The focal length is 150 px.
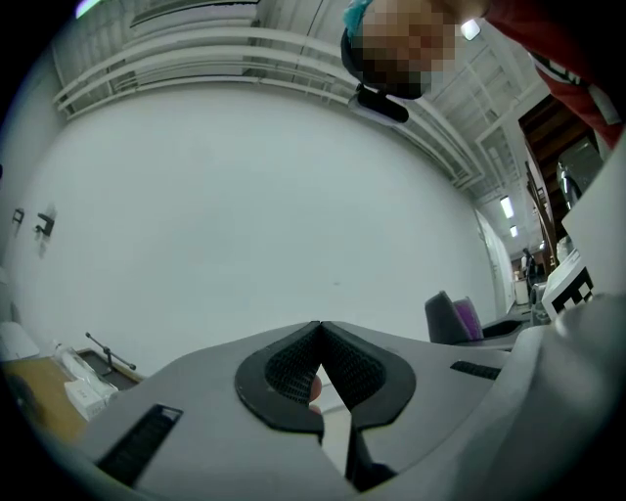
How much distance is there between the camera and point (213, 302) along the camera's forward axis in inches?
14.82

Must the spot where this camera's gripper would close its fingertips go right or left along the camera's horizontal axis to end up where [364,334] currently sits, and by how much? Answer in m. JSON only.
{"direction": "right", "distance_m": 0.023}

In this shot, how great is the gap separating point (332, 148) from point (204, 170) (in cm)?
71.1

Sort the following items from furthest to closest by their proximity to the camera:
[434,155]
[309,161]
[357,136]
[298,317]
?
[434,155] > [357,136] > [309,161] > [298,317]

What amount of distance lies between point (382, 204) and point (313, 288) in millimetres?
626

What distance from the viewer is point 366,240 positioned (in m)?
0.652

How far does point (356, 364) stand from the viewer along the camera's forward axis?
0.218 feet

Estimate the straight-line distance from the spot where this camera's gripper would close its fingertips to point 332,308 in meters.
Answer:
0.425

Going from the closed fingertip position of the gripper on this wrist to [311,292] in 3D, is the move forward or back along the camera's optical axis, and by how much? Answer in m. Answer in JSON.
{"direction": "forward", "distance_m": 0.385}

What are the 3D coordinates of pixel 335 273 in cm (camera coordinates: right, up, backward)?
(7.7, -9.4, -54.9)

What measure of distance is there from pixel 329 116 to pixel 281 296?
133.8 cm

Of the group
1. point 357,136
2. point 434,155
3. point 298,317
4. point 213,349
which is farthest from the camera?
point 434,155

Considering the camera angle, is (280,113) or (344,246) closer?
(344,246)

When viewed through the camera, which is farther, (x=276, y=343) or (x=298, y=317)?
(x=298, y=317)

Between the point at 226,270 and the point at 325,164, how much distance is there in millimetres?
689

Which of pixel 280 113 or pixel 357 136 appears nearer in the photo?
pixel 280 113

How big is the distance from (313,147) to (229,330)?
0.943 metres

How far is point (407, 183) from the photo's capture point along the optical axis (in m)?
0.996

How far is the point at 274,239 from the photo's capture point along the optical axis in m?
0.509

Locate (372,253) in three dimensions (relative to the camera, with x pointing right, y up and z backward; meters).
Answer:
(0.255, -0.023, -0.640)

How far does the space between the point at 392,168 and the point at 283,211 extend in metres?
0.971

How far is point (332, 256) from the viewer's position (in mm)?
566

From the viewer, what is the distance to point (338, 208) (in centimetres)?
65.6

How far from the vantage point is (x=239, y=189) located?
52.1 centimetres

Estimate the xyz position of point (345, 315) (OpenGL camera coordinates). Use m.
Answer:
(0.111, -0.246, -0.509)

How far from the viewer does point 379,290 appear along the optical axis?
0.593 metres

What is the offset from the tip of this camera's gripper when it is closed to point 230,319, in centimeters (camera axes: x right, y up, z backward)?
(-26.1, -15.7, -26.9)
